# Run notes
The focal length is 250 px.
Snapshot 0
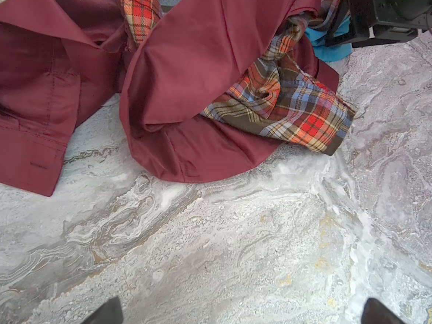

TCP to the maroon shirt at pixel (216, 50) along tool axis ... 223 mm
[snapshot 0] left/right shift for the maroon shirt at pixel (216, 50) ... Left by 23 mm
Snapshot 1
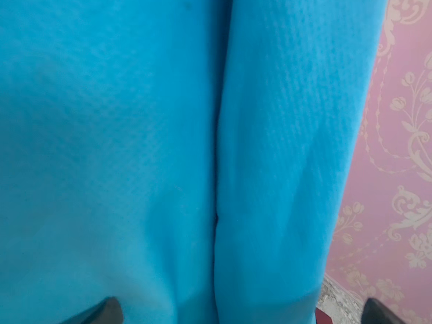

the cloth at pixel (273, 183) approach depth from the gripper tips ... 10 mm
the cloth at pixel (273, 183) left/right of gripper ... Right
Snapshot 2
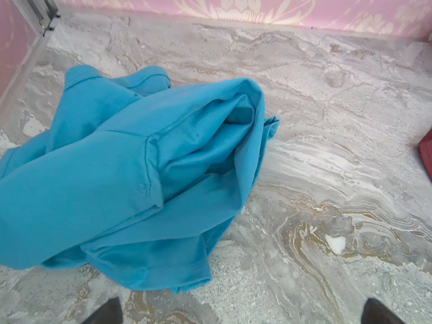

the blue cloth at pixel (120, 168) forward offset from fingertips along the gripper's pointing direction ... 109 mm
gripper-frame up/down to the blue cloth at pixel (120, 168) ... Up by 5 mm
